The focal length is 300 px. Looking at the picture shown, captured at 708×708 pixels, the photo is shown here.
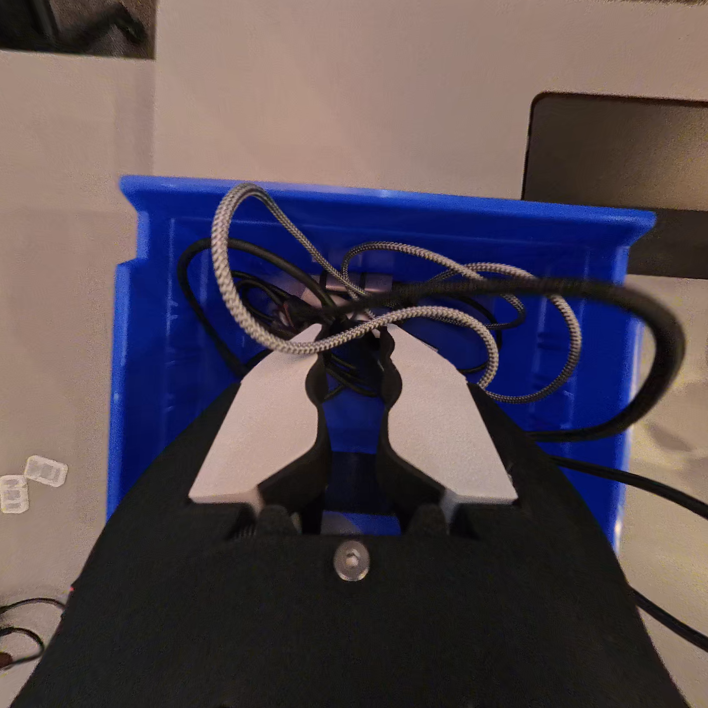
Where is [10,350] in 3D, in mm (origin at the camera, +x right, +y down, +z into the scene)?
(-326, -4, 282)

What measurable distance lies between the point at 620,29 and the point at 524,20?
0.07m

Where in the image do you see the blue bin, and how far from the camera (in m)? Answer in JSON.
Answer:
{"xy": [153, 364], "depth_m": 0.140}

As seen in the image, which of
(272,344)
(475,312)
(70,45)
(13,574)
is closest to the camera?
(272,344)

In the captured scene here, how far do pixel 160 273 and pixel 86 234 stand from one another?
22.0cm

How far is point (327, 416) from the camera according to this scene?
0.22 meters

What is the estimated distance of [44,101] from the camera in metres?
0.27

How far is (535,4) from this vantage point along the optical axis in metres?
0.21

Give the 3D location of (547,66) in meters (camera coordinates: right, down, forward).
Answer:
(0.136, -0.203, 0.209)

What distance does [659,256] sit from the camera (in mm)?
215

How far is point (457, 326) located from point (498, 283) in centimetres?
13.7

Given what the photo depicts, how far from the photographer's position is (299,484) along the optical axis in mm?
69

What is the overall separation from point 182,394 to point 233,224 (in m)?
0.09

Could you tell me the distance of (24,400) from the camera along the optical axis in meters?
0.28

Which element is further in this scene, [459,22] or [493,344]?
[459,22]

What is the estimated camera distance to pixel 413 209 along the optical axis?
0.12 meters

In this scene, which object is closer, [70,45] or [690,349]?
[690,349]

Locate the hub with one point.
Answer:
[337, 285]

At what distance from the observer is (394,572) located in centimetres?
4.7
